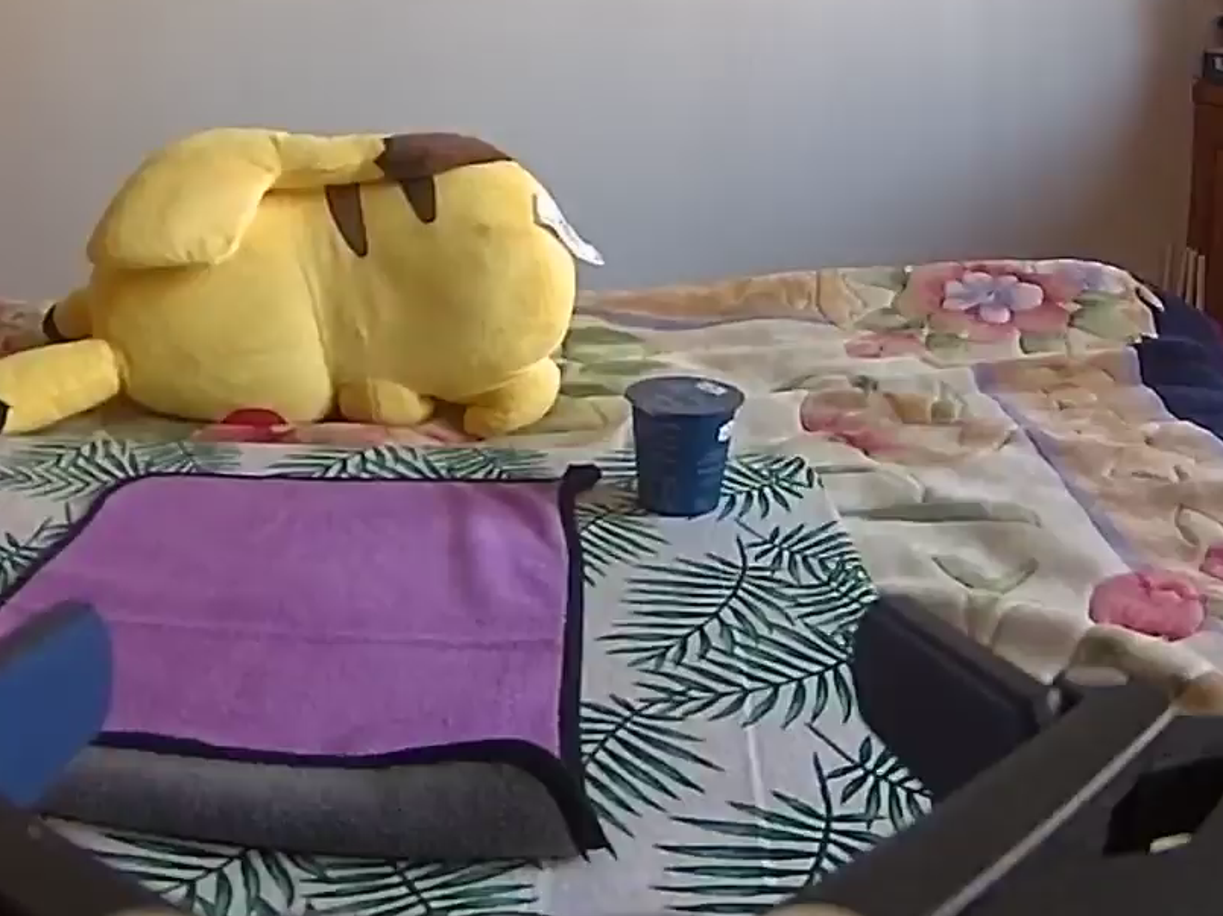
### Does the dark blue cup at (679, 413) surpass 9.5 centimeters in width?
no

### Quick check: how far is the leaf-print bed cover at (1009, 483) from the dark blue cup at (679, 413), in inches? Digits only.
10.5

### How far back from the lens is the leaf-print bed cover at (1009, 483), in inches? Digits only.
27.7

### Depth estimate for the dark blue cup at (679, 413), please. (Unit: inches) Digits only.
24.5

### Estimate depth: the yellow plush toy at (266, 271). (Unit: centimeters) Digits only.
83.7

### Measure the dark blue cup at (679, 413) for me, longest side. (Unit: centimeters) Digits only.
8.2

